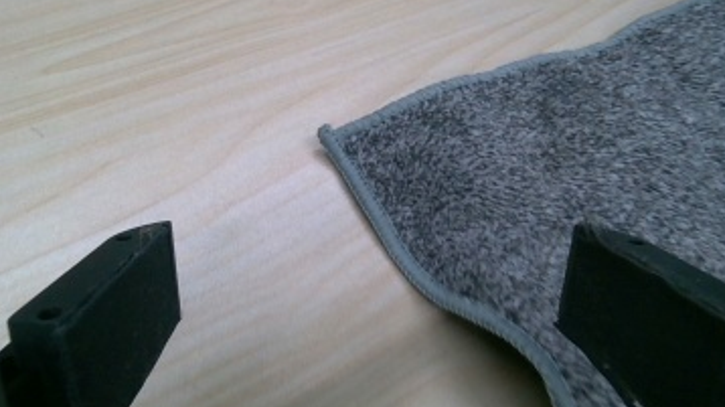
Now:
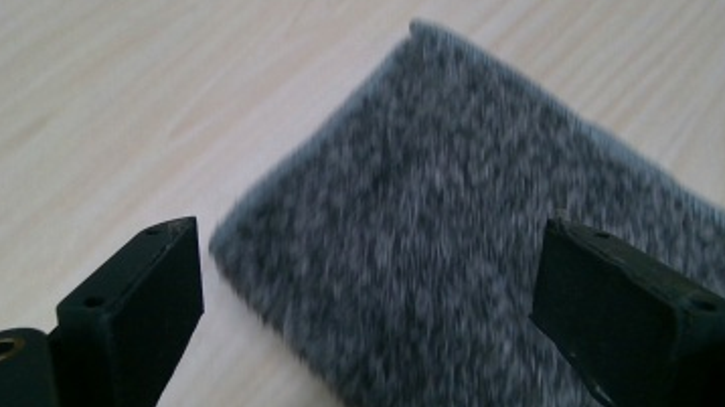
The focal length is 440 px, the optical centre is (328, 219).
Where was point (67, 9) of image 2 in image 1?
out of view
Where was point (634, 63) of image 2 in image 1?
out of view
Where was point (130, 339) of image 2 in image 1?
on the gripper
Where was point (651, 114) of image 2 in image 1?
out of view
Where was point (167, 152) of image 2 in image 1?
out of view
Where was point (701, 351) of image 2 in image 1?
on the gripper
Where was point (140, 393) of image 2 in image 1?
on the gripper
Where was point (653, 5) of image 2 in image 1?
out of view
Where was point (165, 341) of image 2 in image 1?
on the gripper
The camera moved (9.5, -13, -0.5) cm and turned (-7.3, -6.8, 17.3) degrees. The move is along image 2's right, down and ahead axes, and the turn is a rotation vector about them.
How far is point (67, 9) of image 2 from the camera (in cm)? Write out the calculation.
Same point in image 1: out of view, so can't triangulate
Depth ≈ 23.3 cm
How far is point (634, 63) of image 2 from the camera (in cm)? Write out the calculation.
Same point in image 1: out of view, so can't triangulate
Depth ≈ 18.8 cm
